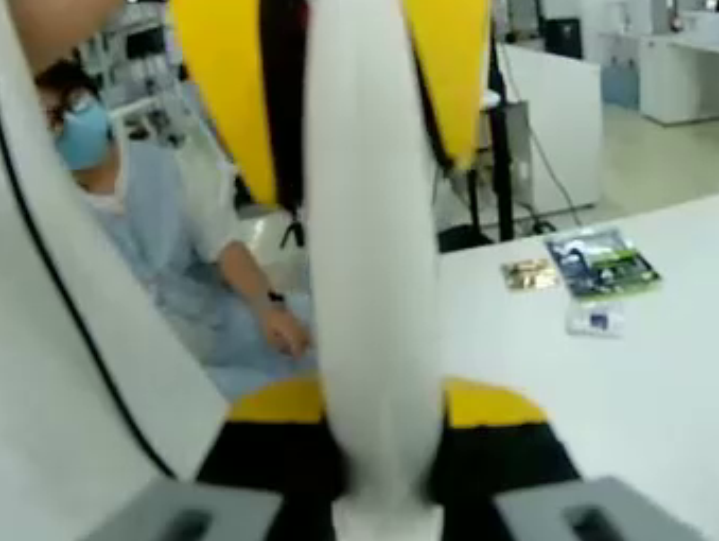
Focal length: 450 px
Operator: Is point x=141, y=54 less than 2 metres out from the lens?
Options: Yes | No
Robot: No
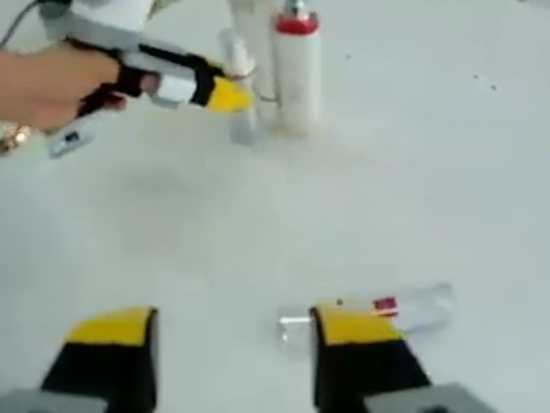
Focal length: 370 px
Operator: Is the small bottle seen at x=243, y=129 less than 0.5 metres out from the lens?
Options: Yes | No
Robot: Yes
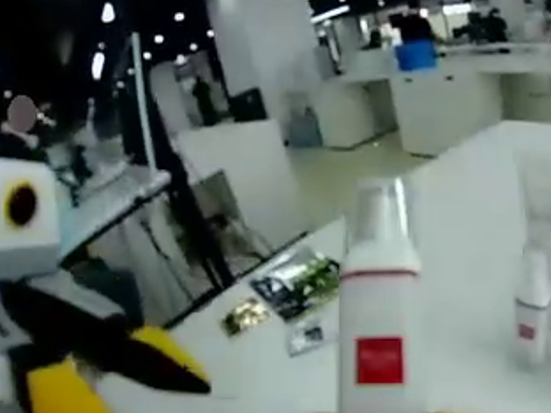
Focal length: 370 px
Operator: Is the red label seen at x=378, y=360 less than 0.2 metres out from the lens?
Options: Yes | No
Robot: Yes
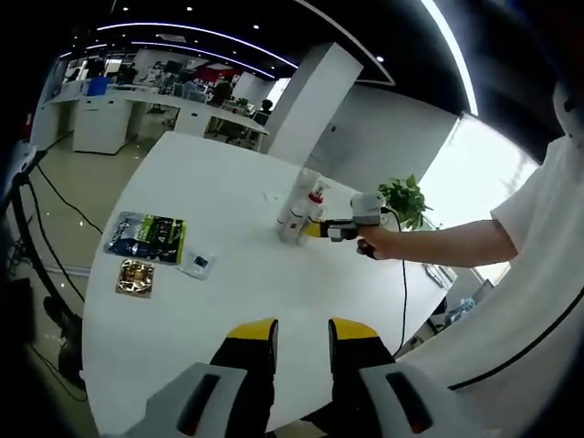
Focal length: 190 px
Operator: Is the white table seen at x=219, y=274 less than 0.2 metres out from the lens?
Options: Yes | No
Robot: No
